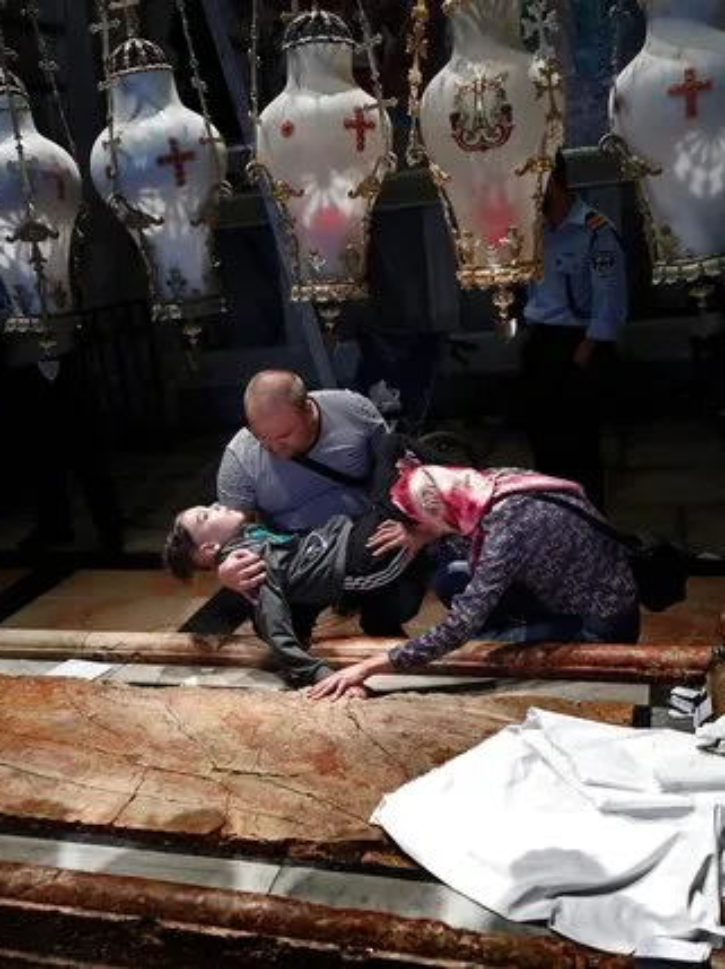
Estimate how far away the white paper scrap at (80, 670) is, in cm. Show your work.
Opposite edges: (47, 671), (112, 665)
True size: about 22.9 cm
Size in pixels = sqrt((112 - 47)^2 + (671 - 665)^2) = 65 px
Focal length: about 980 px
Depth = focal length * true size / size in pixels = 980 * 22.9 / 65 = 345.3 cm
